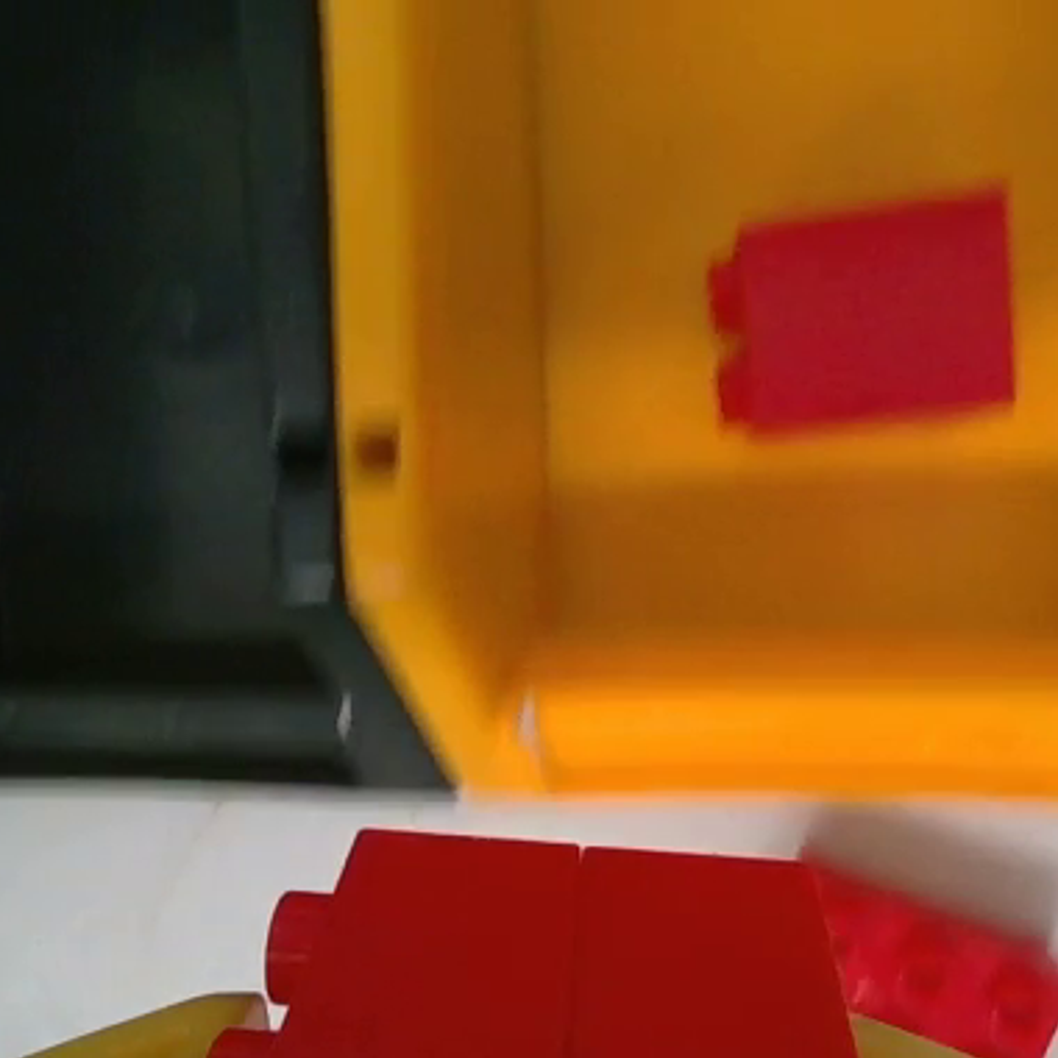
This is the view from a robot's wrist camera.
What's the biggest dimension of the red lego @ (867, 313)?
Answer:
I'd put the red lego @ (867, 313) at 4.3cm.
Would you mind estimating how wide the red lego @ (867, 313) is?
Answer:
Maybe 3.0cm.
